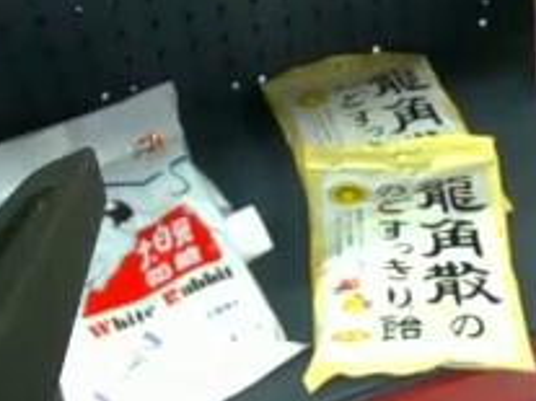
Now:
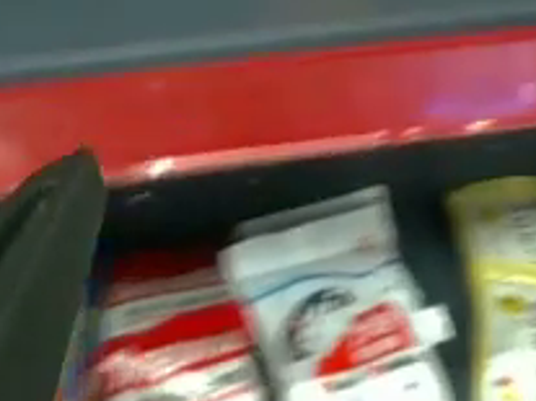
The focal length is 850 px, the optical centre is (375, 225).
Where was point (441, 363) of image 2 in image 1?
[255, 280]
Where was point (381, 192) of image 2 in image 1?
[168, 89]
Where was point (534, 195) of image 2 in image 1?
[365, 71]
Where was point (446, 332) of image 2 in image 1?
[261, 241]
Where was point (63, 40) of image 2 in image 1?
out of view
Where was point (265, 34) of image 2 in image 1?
out of view
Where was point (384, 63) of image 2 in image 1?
out of view
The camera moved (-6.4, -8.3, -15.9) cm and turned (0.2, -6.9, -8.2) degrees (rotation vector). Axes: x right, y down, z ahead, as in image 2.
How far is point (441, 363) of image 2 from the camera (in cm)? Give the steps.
In image 1: (255, 280)
Lens distortion: small
With the camera's turn undone = (255, 280) rotated by (-0.2, 6.9, 8.2) degrees = (351, 272)
Parallax in y = 272 − 363 = -91 px
Pixels from centre = 272 − 225 = 47 px
Depth = (focal length × move down − pixels from centre × move ahead) ÷ parallax = (850 × (-8.3) − 47 × (-15.9)) ÷ (-91) = (-7055 − (-747.3)) ÷ (-91) = -6307.7 ÷ (-91) = 69.3 cm
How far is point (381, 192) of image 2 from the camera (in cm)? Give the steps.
In image 1: (168, 89)
Lens distortion: small
With the camera's turn undone = (168, 89) rotated by (-0.2, 6.9, 8.2) degrees = (294, 74)
Parallax in y = 74 − 192 = -118 px
Pixels from centre = 74 − 225 = -151 px
Depth = (focal length × move down − pixels from centre × move ahead) ÷ parallax = (850 × (-8.3) − (-151) × (-15.9)) ÷ (-118) = (-7055 − 2400.9) ÷ (-118) = -9455.9 ÷ (-118) = 80.1 cm
